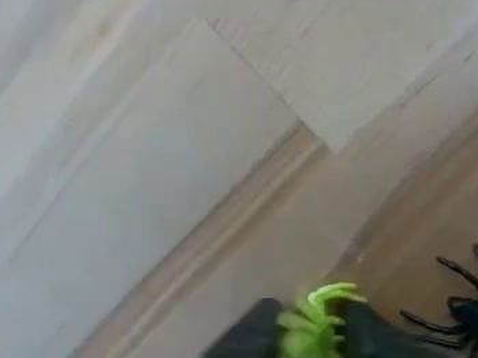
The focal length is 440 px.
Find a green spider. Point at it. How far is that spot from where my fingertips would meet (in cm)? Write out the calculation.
Where the fingertips would meet: at (317, 322), depth ~ 11.0 cm
Green spider: at (310, 338), depth ~ 10.0 cm
Forward = object depth - fingertip depth = 10.0 - 11.0 = -1.0 cm
Right of the fingertips ~ -0.2 cm
Down from the fingertips ~ 0.2 cm
Straight-line distance = sqrt(forward**2 + right**2 + down**2) = sqrt((-1.0)**2 + (-0.2)**2 + 0.2**2) = 1.0 cm
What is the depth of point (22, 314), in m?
0.114
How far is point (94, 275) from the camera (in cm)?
10.8
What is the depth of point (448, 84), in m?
0.086
